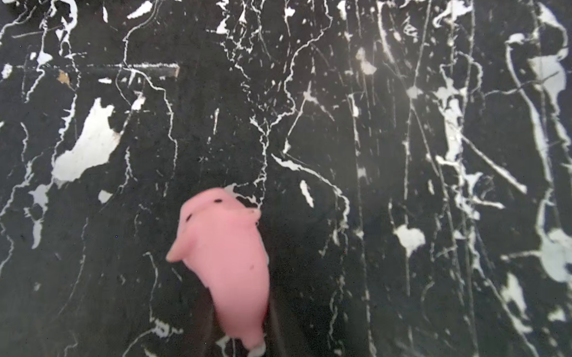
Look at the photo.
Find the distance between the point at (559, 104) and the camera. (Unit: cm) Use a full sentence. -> From where the picture was taken, the point at (559, 104) is about 13.8 centimetres away.
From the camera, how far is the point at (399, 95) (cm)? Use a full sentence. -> The distance between the lens and the point at (399, 95) is 13.2 centimetres.
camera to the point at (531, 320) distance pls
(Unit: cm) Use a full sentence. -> In camera coordinates, the point at (531, 320) has a depth of 12.1 centimetres.
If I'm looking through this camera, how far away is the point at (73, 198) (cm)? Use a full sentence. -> From the lens, the point at (73, 198) is about 10.9 centimetres away.
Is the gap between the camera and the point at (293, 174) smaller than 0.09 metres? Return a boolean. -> false
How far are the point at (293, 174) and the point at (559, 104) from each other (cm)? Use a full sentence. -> The actual distance between the point at (293, 174) and the point at (559, 104) is close to 12.2 centimetres.
